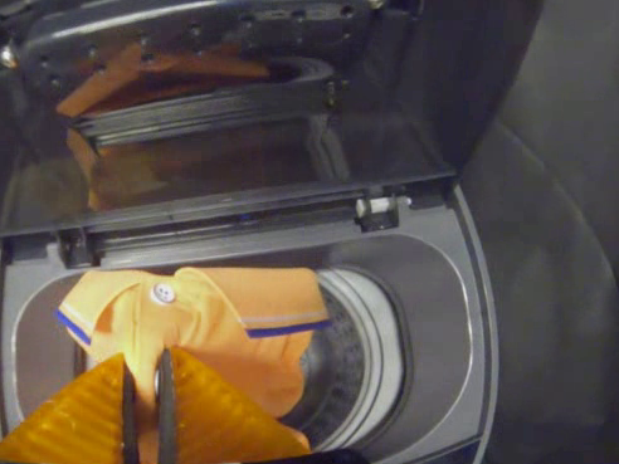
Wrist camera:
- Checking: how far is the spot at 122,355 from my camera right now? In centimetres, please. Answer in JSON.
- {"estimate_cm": 13}
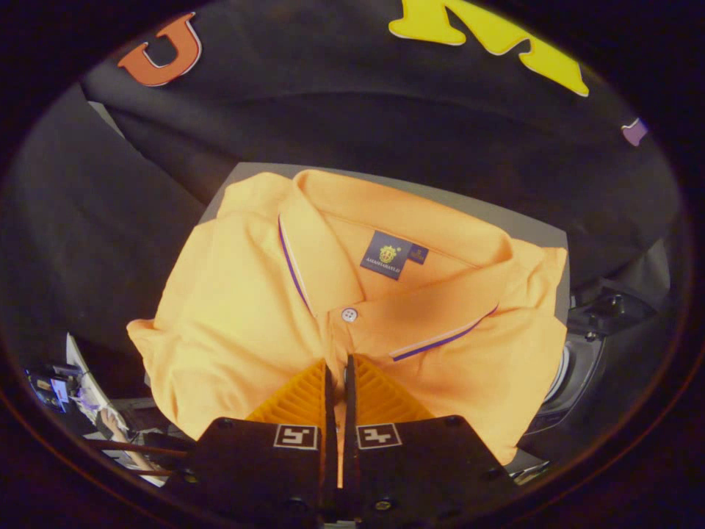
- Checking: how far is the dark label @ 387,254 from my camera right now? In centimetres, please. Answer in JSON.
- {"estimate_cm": 20}
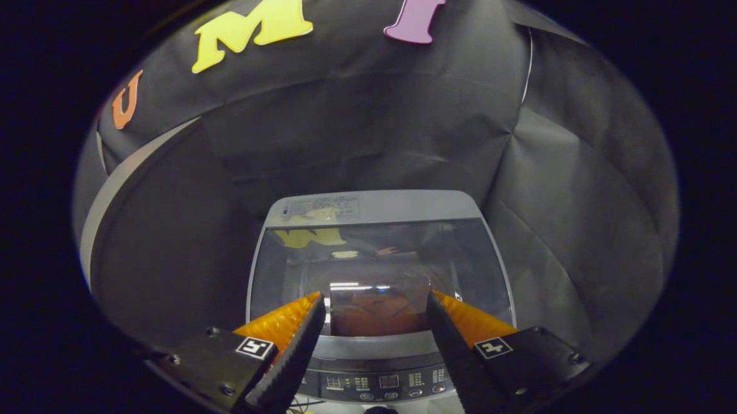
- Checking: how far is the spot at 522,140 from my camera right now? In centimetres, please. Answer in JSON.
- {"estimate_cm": 46}
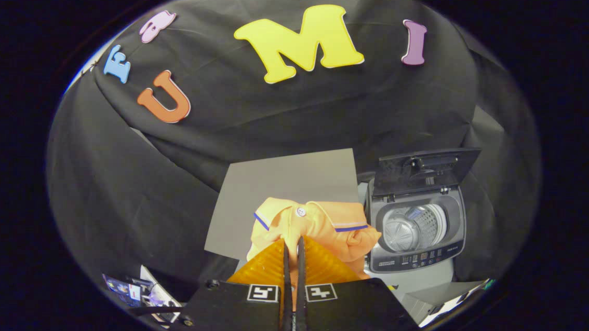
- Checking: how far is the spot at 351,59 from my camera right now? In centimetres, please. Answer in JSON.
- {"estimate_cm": 26}
